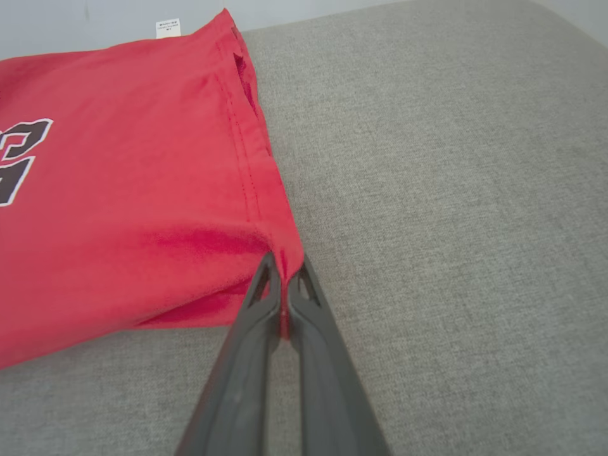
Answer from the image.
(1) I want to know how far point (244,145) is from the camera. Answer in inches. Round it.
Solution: 7 in
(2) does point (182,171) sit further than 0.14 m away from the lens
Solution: yes
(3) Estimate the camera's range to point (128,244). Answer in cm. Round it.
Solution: 15 cm
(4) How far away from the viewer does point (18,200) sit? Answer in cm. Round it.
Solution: 17 cm
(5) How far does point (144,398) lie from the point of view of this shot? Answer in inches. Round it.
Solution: 5 in
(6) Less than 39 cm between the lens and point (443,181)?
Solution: yes
